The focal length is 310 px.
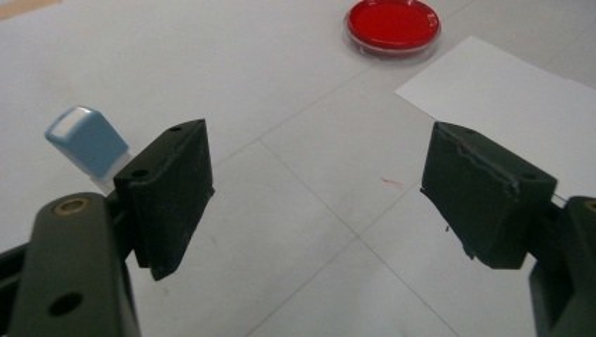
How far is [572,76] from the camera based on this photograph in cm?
22.9

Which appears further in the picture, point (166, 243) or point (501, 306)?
point (501, 306)

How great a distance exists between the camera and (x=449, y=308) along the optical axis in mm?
143

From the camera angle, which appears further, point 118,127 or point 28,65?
point 28,65

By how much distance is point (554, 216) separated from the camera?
0.072 m

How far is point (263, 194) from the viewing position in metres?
0.181

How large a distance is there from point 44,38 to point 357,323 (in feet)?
1.165

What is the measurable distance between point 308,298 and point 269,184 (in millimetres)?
69

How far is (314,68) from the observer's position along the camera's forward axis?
0.245 metres

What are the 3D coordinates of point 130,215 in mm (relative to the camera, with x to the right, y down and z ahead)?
(-41, 11, 74)

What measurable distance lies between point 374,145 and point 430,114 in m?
0.051

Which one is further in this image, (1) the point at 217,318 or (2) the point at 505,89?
(2) the point at 505,89

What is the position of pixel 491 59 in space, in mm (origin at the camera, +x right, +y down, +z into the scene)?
(156, -88, 244)

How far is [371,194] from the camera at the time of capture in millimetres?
179

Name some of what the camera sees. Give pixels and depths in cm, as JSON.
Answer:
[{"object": "small blue-capped vial", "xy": [87, 142], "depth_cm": 14.1}]

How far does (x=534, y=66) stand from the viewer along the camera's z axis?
0.778ft

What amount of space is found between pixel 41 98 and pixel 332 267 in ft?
0.829

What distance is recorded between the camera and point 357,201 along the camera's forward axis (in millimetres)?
177
